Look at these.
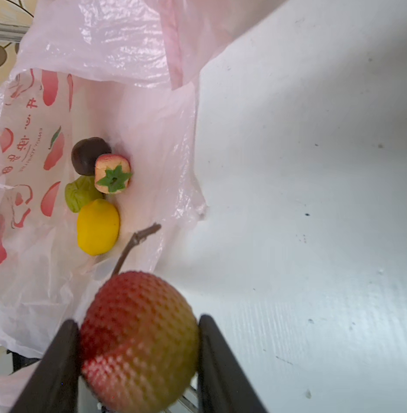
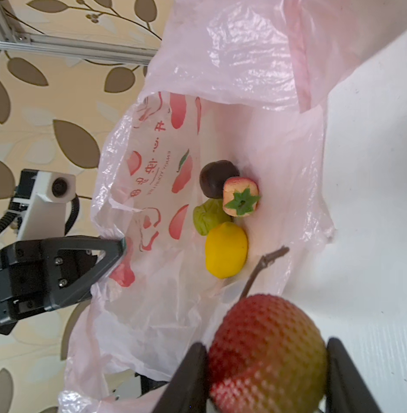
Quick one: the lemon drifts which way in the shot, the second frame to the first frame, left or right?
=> left
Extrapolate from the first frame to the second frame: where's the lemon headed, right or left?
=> right
